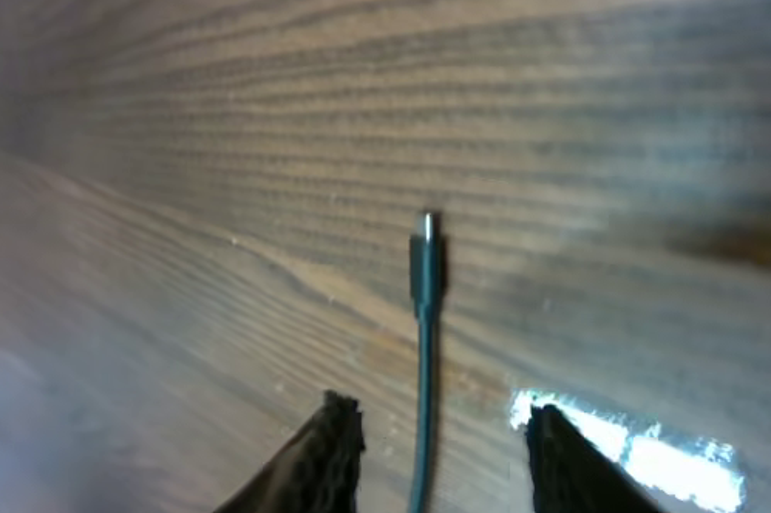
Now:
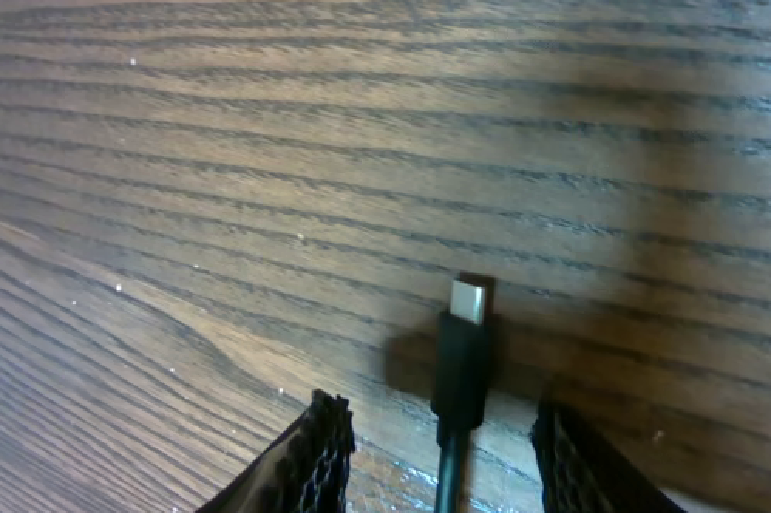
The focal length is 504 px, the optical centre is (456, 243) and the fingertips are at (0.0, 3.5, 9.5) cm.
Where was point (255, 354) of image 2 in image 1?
[315, 276]
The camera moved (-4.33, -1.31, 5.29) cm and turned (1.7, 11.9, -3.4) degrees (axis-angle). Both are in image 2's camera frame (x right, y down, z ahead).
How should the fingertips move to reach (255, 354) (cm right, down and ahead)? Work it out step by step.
Same point in image 1: (315, 276)
Lens distortion: small
Without the rotation = (315, 276) rotated by (-1.7, -11.9, 3.4) degrees = (190, 282)
Parallax in y = 282 - 354 = -72 px
Pixels from centre = 282 - 243 = 39 px
Depth = (focal length × move down - pixels from centre × move ahead) / parallax = (504 × (-1.31) - 39 × 5.29) / (-72) = (-660.24 - 206.31) / (-72) = -866.55 / (-72) = 12.0 cm
Right of the camera = (x - centre x) × depth / focal length = (255 - 456) × 12.0 / 504 = -4.8 cm
Down from the camera = (y - centre y) × depth / focal length = (354 - 243) × 12.0 / 504 = 2.6 cm
Offset = (right, down, depth) - fingertips = (-4.8, 2.6, 12.0) - (0.0, 3.5, 9.5) = (-4.8, -0.9, 2.5) cm
Between the fingers? no
